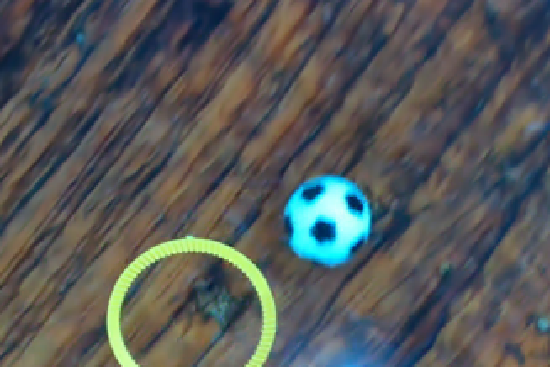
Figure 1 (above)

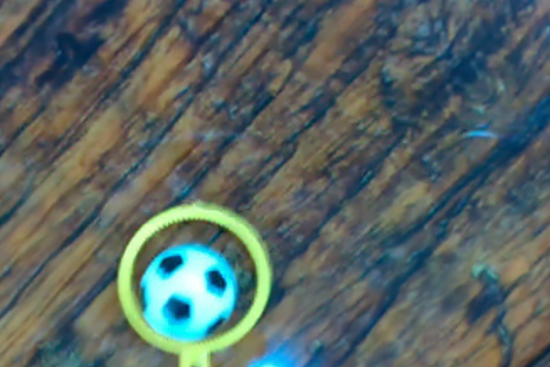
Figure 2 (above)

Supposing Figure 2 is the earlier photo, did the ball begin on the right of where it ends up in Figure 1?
no

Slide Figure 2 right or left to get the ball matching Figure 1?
right

